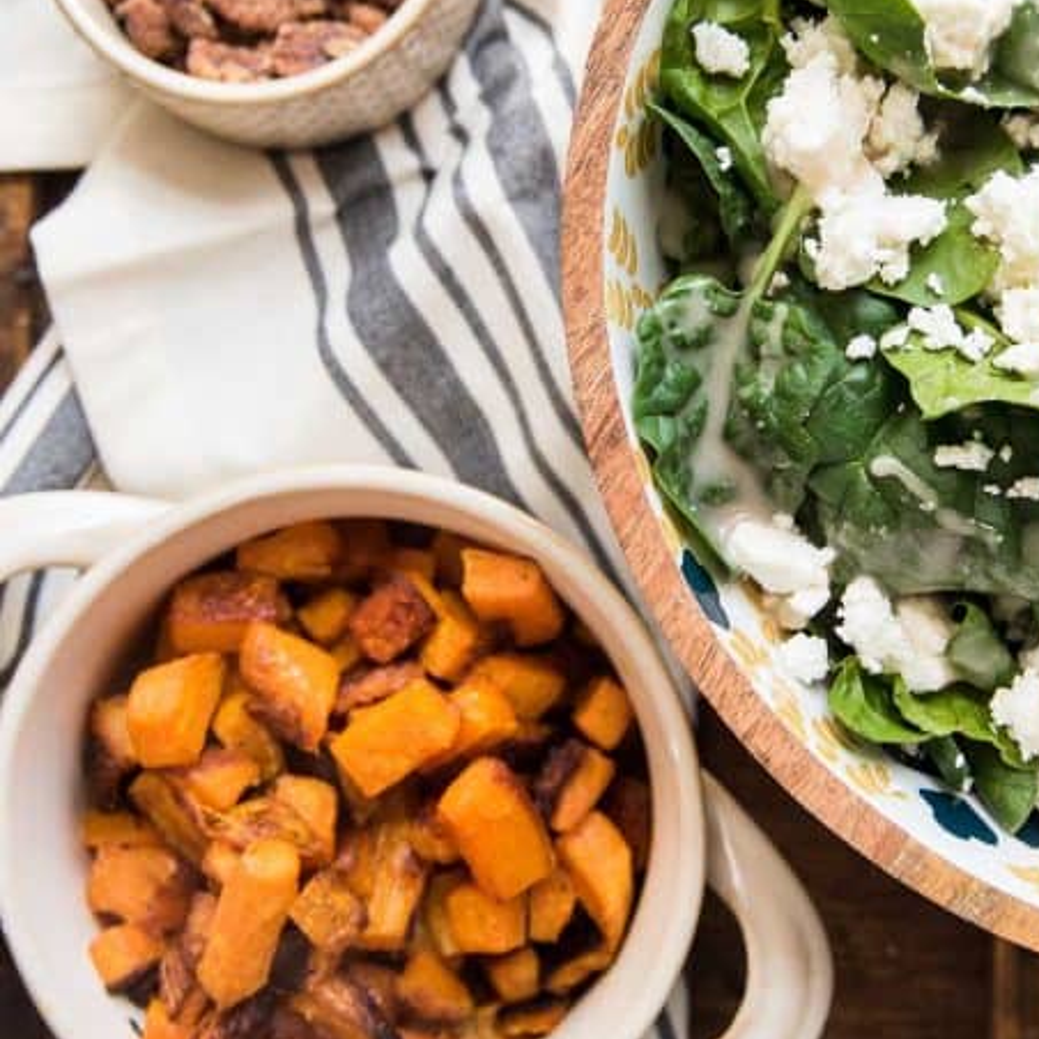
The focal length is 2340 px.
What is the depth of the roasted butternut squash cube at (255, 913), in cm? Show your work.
Edge pixels: (275, 837), (218, 1009)
True size ≈ 3.5 cm
Size in pixels = √((275 - 218)² + (1009 - 837)²) = 181 px
Depth = focal length · true size / size in pixels = 2340 · 3.5 / 181 = 45.2 cm
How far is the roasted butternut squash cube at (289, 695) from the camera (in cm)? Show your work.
Edge pixels: (238, 653), (334, 709)
True size ≈ 2.2 cm
Size in pixels = √((334 - 238)² + (709 - 653)²) = 111 px
Depth = focal length · true size / size in pixels = 2340 · 2.2 / 111 = 46.4 cm
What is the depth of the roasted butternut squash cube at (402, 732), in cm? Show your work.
Edge pixels: (338, 771), (453, 703)
True size ≈ 2.6 cm
Size in pixels = √((453 - 338)² + (771 - 703)²) = 134 px
Depth = focal length · true size / size in pixels = 2340 · 2.6 / 134 = 45.4 cm
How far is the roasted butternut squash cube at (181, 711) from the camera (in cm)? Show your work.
Edge pixels: (174, 658), (174, 770)
True size ≈ 2.2 cm
Size in pixels = 770 - 658 = 112 px
Depth = focal length · true size / size in pixels = 2340 · 2.2 / 112 = 46.0 cm
